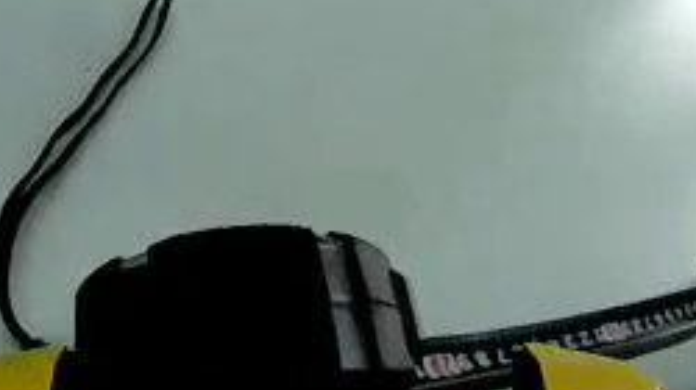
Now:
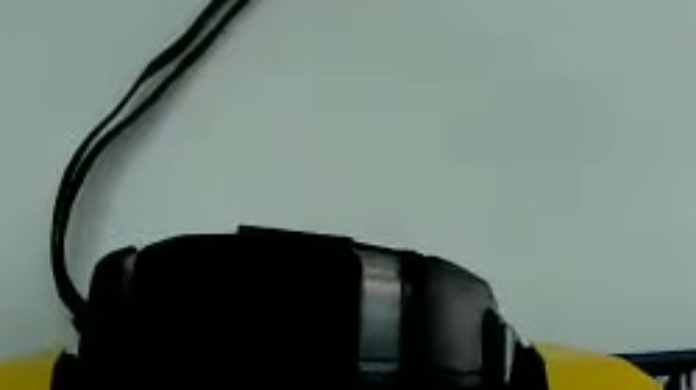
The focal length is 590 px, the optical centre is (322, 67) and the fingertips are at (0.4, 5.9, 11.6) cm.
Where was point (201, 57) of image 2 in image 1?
[99, 121]
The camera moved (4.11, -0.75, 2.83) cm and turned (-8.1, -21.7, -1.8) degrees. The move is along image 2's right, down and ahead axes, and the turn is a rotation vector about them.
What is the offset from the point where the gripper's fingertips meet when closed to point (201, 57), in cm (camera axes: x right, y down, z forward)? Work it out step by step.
In image 1: (99, 121)
Lens distortion: too large to triangulate
Estimated depth: about 20.4 cm
Right of the camera = (x - centre x) * depth / focal length = (201 - 322) * 20.4 / 590 = -4.2 cm
Down from the camera = (y - centre y) * depth / focal length = (57 - 67) * 20.4 / 590 = -0.3 cm
Offset = (right, down, depth) - fingertips = (-4.2, -0.3, 20.4) - (0.4, 5.9, 11.6) = (-4.6, -6.2, 8.8) cm
Would the fingertips close on that exact spot? no
